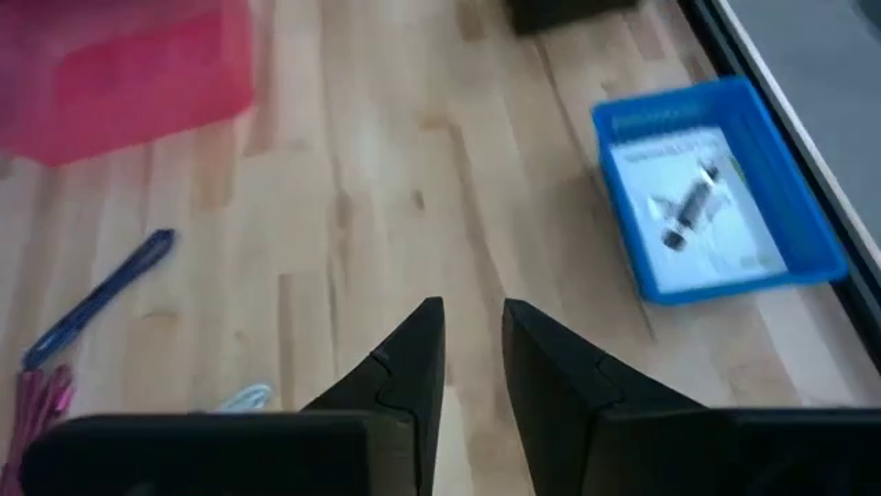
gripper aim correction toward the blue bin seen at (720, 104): right: 0.197 metres, up: 0.038 metres
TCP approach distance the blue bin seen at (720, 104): 0.248 metres
